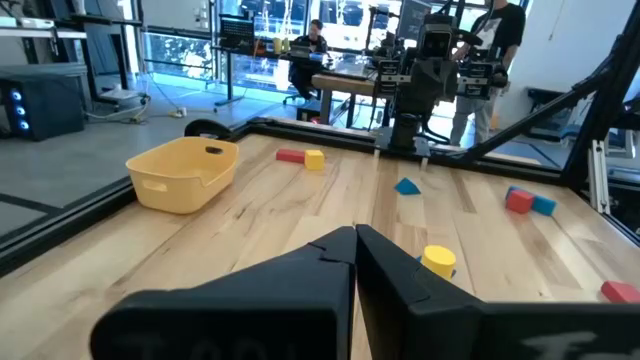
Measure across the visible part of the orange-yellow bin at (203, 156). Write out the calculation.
Real size ≈ 16.2 cm
Opposite edges: (137, 194), (237, 153)
Size in the image = sqrt((237 - 137)^2 + (194 - 153)^2) = 108 px
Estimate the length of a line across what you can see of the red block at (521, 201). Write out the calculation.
Real size ≈ 3.9 cm
Opposite edges: (508, 197), (531, 205)
Size in the image = sqrt((531 - 508)^2 + (205 - 197)^2) = 24 px
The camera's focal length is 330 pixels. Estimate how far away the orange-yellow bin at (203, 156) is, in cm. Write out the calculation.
Distance from the camera = focal length * real size / size in the image = 330 * 16.2 / 108 = 49.5 cm
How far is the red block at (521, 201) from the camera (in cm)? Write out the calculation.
Distance from the camera = focal length * real size / size in the image = 330 * 3.9 / 24 = 53.6 cm
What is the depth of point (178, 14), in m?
4.428
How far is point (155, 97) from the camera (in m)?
4.365
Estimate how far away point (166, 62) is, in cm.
471.9
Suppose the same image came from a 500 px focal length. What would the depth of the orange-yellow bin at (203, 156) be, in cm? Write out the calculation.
Distance from the camera = focal length * real size / size in the image = 500 * 16.2 / 108 = 75.0 cm
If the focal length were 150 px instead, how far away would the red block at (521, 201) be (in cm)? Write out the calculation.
Distance from the camera = focal length * real size / size in the image = 150 * 3.9 / 24 = 24.4 cm
